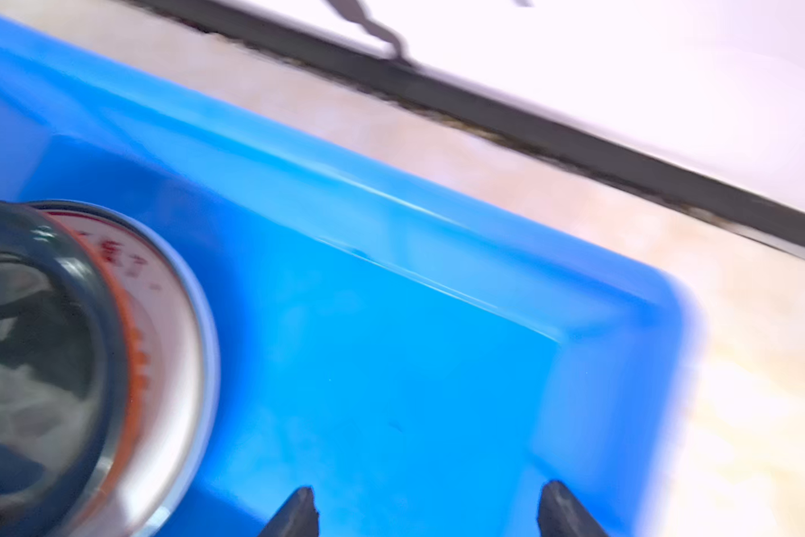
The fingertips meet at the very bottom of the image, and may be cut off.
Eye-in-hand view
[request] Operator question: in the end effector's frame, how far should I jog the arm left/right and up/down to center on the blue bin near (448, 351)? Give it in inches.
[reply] You'd move 0.5 inches right and 1.6 inches down.
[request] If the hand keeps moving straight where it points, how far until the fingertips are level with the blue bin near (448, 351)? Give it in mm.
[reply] 116 millimeters more.
